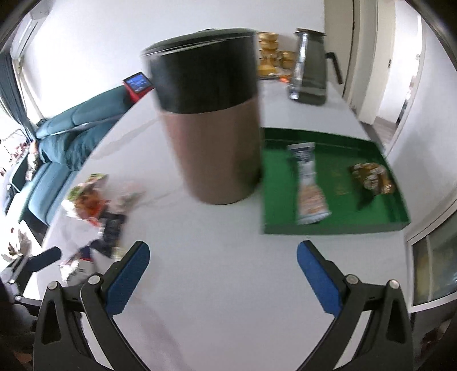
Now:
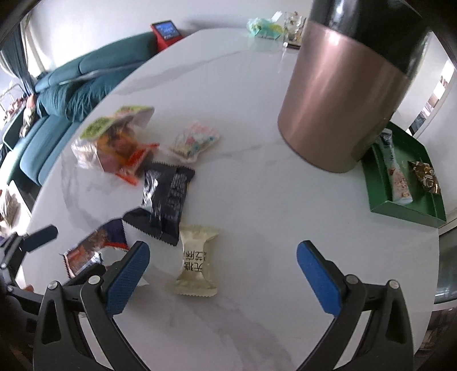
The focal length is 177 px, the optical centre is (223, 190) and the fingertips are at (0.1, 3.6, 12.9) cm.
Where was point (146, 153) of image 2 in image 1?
[102, 207]
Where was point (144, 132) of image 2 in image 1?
[103, 191]
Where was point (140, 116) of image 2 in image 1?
[99, 182]
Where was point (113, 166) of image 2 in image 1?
[85, 215]
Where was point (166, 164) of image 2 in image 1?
[110, 213]
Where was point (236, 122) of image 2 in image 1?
[157, 177]
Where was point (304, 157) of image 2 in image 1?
[194, 197]
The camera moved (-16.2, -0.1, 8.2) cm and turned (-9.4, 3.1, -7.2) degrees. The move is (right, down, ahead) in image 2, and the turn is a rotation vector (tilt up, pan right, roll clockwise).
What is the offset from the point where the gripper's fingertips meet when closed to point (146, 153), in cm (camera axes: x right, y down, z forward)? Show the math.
In image 1: (102, 207)
Lens distortion: too large to triangulate
Estimated depth: about 19.4 cm
Right of the camera: about -9.2 cm
Down from the camera: about -4.5 cm
From the fingertips = (right, down, depth) - fingertips = (-9.2, -4.5, 19.4) - (0.1, 3.6, 12.9) = (-9.3, -8.1, 6.5) cm
Between the fingers? no
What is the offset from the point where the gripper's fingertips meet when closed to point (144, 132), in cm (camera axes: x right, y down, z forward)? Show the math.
In image 1: (103, 191)
Lens distortion: too large to triangulate
Estimated depth: about 23.0 cm
Right of the camera: about -11.6 cm
Down from the camera: about -8.6 cm
From the fingertips = (right, down, depth) - fingertips = (-11.6, -8.6, 23.0) - (0.1, 3.6, 12.9) = (-11.7, -12.2, 10.1) cm
Between the fingers? no
